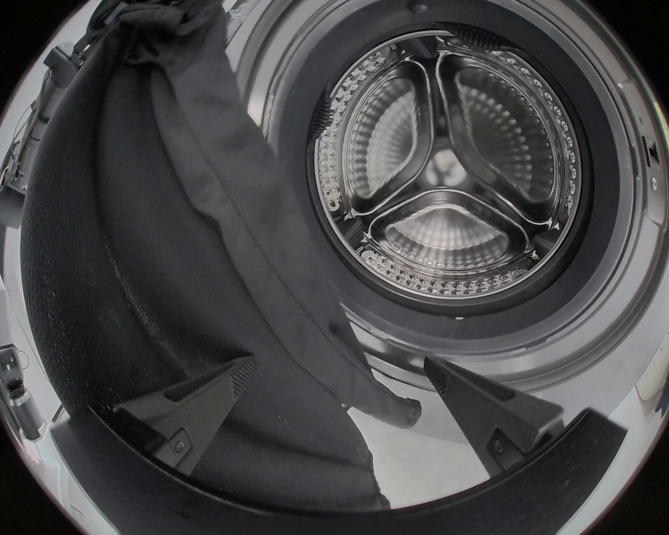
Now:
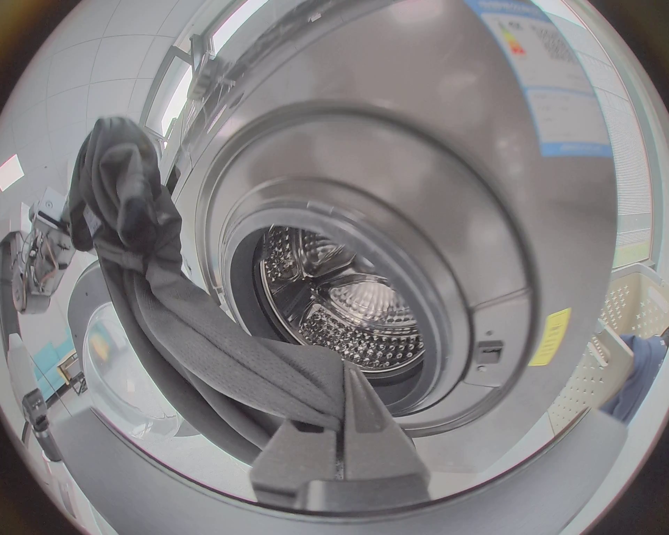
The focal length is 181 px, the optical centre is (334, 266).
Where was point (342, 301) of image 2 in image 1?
[404, 240]
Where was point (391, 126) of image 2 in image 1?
out of view
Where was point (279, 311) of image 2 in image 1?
[338, 227]
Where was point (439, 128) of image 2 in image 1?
out of view
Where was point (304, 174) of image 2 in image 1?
out of view
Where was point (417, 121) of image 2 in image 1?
out of view
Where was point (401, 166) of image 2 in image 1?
out of view
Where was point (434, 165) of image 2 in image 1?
out of view
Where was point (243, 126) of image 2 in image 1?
out of view
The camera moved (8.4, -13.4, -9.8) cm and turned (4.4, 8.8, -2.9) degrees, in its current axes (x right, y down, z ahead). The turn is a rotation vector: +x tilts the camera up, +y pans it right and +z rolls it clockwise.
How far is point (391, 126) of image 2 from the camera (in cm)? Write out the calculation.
Match in image 1: out of view, so can't triangulate
Estimated depth ≈ 8.4 cm
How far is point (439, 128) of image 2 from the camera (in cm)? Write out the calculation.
Match in image 1: out of view, so can't triangulate
Estimated depth ≈ 7.2 cm
